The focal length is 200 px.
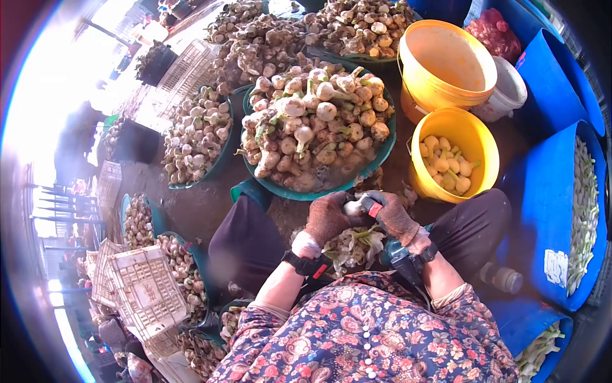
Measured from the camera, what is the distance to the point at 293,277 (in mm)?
343

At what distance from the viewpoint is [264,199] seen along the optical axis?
65.9 centimetres

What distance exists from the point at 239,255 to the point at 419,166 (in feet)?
1.666

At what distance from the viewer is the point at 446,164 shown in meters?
0.530

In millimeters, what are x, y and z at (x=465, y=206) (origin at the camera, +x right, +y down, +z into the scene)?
(328, 21, 354)

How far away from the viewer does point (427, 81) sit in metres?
0.380

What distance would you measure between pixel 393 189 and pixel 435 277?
41.7 centimetres

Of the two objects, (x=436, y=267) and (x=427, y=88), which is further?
(x=427, y=88)

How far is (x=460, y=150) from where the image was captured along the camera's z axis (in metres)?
0.543

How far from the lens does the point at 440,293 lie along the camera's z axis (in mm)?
297

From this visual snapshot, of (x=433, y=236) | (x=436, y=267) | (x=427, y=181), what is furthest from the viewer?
(x=427, y=181)

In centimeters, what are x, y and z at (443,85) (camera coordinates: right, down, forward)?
(30.3, -27.1, 35.3)

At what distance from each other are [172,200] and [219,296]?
68.4cm

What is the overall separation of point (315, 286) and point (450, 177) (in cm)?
54.0

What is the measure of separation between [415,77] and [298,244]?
52.2 cm

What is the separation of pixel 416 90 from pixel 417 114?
0.094 metres

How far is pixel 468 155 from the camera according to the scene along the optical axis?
1.692 ft

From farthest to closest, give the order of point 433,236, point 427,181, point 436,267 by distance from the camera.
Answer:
point 427,181
point 433,236
point 436,267

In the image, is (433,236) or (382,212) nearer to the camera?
(382,212)

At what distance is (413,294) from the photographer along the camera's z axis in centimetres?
36.7

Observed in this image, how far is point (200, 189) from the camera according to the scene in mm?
946

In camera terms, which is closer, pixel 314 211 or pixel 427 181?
pixel 314 211

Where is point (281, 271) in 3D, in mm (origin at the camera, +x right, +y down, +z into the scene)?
(-74, 143, 355)
